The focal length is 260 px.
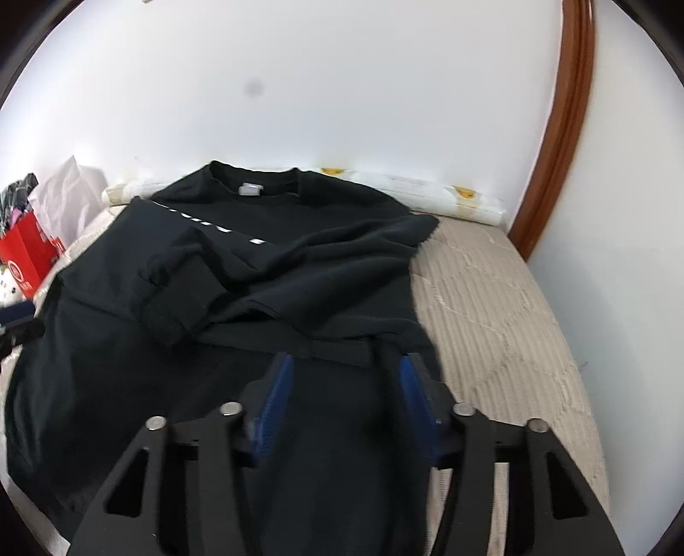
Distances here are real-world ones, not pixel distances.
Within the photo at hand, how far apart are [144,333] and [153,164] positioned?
44.5 cm

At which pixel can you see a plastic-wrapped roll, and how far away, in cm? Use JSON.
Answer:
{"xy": [445, 195], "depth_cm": 45.0}

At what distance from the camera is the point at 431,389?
3.44 inches

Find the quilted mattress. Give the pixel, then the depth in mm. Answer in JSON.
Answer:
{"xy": [505, 308], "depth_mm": 318}

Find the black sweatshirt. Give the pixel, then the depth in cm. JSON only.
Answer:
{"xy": [205, 351], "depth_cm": 20.7}

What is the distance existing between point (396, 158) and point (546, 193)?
1.147 ft

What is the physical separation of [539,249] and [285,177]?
570mm

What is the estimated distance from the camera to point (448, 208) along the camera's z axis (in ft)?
1.499

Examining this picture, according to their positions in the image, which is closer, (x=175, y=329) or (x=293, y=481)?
(x=293, y=481)

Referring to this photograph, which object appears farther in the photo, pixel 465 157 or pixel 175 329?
pixel 465 157

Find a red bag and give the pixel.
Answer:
(28, 257)

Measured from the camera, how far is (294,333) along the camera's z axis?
0.763 ft

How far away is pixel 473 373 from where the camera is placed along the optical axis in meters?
0.244

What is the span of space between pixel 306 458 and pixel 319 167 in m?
0.466

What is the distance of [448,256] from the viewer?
383 mm

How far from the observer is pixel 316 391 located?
19.9 cm

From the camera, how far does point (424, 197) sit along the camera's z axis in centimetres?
44.8

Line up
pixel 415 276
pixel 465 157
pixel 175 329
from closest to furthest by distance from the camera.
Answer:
1. pixel 175 329
2. pixel 415 276
3. pixel 465 157

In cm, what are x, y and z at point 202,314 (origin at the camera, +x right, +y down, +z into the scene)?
(-13.6, 2.2, 22.1)

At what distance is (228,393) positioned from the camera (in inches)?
7.14

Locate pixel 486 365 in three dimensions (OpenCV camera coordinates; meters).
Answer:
(0.156, 0.082, 0.253)
